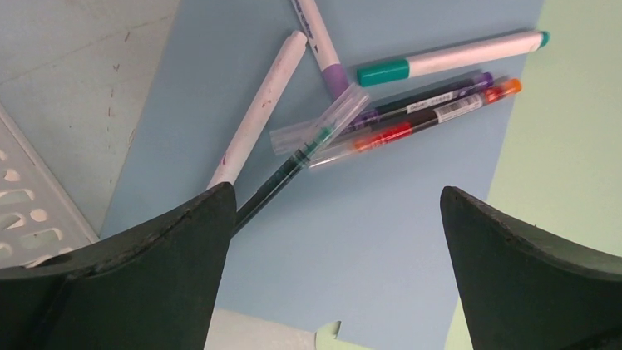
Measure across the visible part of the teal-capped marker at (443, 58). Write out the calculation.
Actual span ≈ 12.4 cm
Opposite edges: (357, 77), (548, 37)
Span in the image = √((548 - 357)² + (77 - 37)²) = 195 px
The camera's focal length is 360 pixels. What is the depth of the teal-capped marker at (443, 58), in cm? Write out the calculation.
Distance from the camera = focal length · actual span / span in the image = 360 · 12.4 / 195 = 22.9 cm
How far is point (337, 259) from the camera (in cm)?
21.8
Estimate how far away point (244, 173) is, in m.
0.214
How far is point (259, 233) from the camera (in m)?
0.213
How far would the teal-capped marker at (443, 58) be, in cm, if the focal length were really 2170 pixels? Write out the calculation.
Distance from the camera = focal length · actual span / span in the image = 2170 · 12.4 / 195 = 138.0 cm
